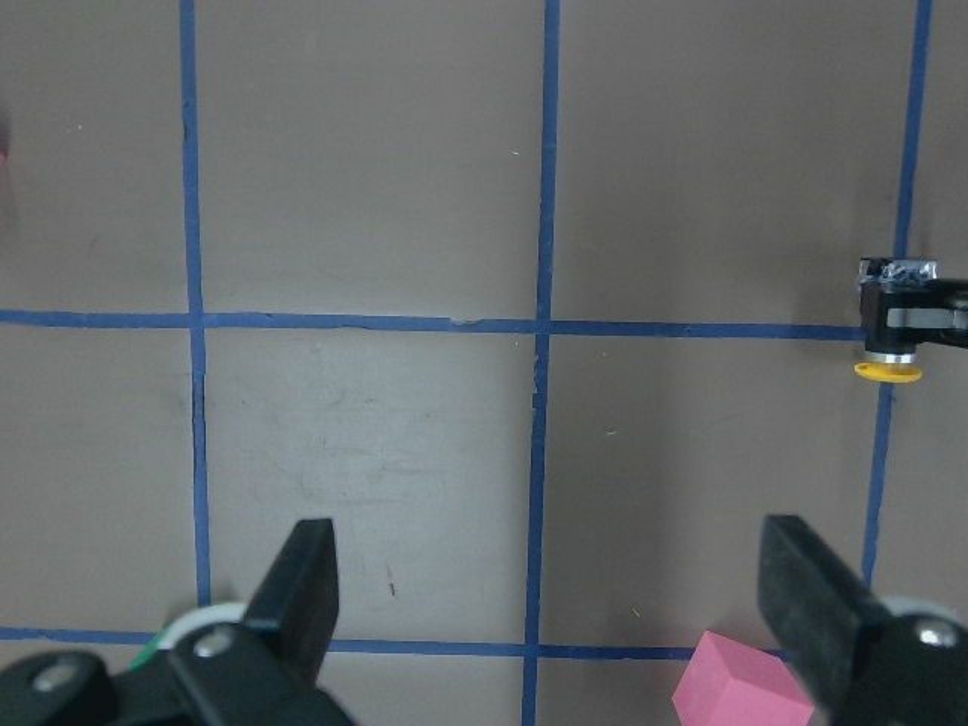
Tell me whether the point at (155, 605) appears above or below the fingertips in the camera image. below
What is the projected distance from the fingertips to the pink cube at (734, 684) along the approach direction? approx. 25.2 centimetres
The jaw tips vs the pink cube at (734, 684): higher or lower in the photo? higher
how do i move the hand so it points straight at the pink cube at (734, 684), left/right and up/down right 13.4 centimetres and down 22.3 centimetres
